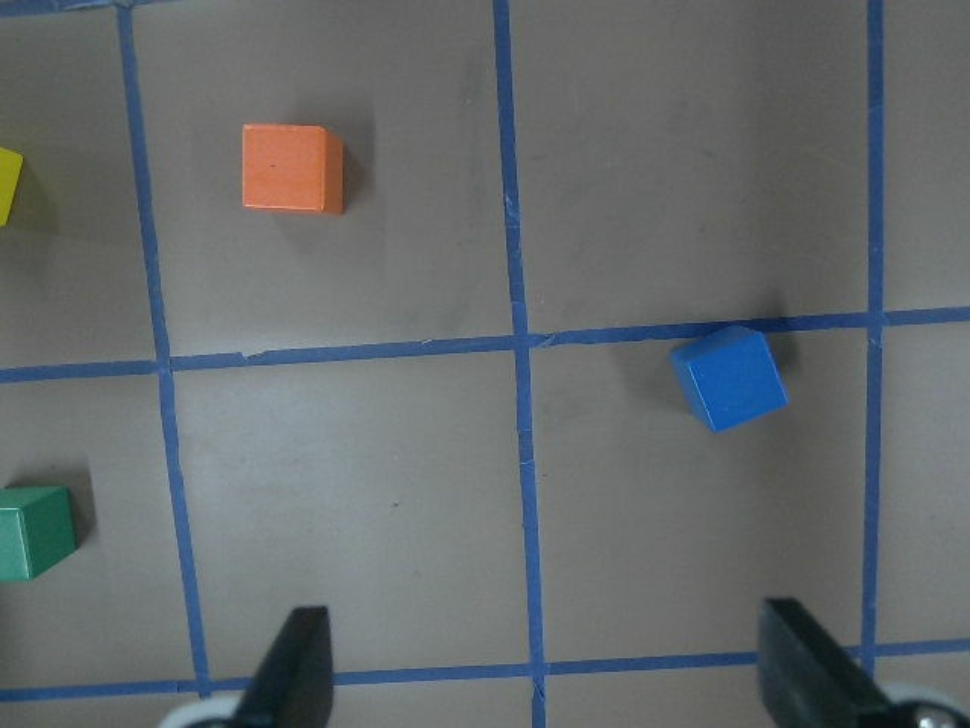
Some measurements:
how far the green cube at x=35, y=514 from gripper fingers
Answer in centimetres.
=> 43.3 centimetres
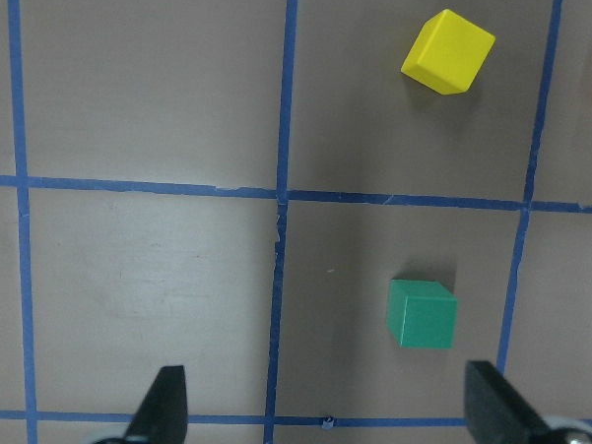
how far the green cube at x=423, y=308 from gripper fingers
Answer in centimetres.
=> 27.6 centimetres
